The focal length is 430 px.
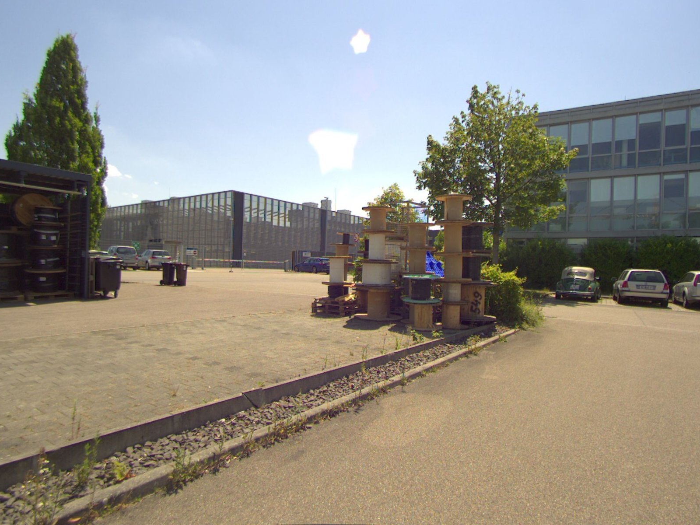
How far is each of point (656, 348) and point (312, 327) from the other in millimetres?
6371

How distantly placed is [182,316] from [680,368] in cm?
876

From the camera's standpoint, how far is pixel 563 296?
760 inches

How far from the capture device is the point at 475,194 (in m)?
20.0

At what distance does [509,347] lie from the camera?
26.1ft

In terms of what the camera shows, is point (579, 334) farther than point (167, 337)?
Yes

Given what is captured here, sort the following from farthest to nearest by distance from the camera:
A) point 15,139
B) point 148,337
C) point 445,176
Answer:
point 445,176 > point 15,139 > point 148,337

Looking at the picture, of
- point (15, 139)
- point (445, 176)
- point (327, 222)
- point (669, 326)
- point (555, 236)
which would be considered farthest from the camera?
point (327, 222)

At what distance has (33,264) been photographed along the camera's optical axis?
465 inches

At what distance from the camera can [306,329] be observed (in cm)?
823

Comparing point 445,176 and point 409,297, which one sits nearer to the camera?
point 409,297

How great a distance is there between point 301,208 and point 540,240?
1610 inches

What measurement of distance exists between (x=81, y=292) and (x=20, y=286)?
1.86 meters

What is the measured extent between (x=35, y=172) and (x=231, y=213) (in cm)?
3994

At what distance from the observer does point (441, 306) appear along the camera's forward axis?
382 inches

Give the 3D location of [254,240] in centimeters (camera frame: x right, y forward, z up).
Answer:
(-1223, 5463, 273)

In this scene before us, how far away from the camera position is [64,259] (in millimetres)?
13091

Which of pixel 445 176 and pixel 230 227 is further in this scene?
pixel 230 227

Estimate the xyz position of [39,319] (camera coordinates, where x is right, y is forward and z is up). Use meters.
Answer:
(-6.04, 8.09, -1.06)

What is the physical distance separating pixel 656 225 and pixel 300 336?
26.9m

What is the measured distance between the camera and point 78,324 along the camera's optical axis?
25.0 feet

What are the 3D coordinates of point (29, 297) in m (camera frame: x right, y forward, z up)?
(-8.67, 11.22, -0.91)

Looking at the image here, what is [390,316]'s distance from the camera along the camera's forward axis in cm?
1025
